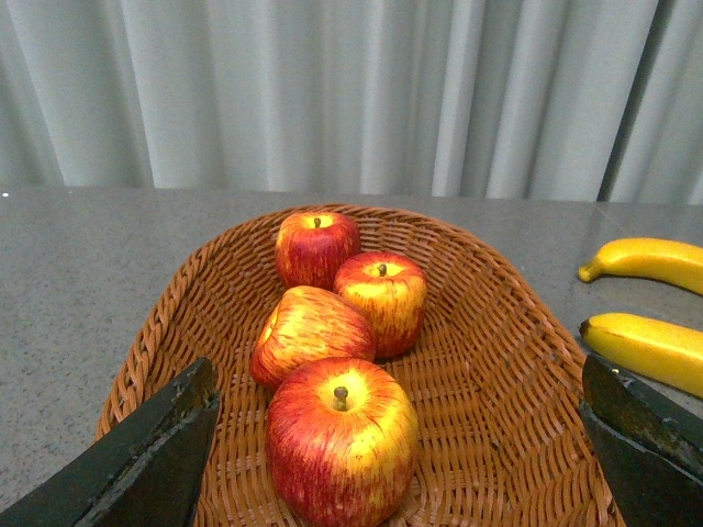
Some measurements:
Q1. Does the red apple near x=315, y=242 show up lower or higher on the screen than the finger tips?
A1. The red apple near x=315, y=242 is higher in the picture.

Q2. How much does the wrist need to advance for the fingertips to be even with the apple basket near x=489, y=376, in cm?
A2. Still 13.4 cm.

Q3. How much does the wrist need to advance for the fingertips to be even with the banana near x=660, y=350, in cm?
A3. Still 15.7 cm.

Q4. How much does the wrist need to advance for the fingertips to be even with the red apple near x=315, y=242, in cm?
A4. Still 21.4 cm.

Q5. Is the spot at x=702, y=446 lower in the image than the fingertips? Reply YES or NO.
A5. YES.

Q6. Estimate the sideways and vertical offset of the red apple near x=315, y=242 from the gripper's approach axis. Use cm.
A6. Shift 3.5 cm to the left and 7.5 cm down.

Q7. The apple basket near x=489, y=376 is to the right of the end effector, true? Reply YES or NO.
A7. YES

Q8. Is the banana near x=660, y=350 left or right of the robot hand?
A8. Should be right.

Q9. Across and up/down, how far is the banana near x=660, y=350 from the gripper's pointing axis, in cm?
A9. The alignment correction needed for the banana near x=660, y=350 in gripper coordinates is 20.8 cm to the right and 13.2 cm down.

